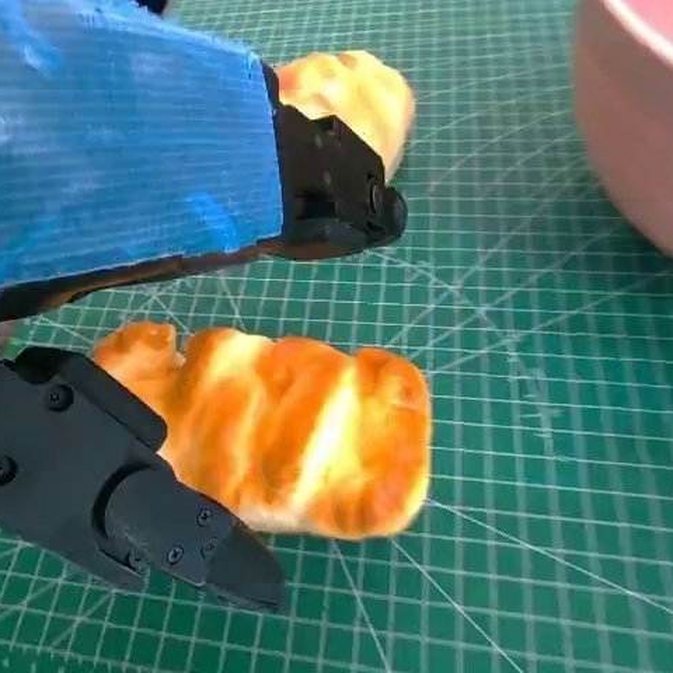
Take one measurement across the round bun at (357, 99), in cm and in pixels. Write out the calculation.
Actual size ≈ 5.5 cm
Endpoints: (301, 58), (407, 136)
Apparent size = √((407 - 301)² + (136 - 58)²) = 132 px
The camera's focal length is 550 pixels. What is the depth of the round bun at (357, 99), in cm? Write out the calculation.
Depth = focal length × actual size / apparent size = 550 × 5.5 / 132 = 22.9 cm
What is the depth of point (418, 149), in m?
0.263
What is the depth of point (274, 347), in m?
0.164
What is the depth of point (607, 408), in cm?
18.3
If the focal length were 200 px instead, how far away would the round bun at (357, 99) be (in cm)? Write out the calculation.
Depth = focal length × actual size / apparent size = 200 × 5.5 / 132 = 8.3 cm
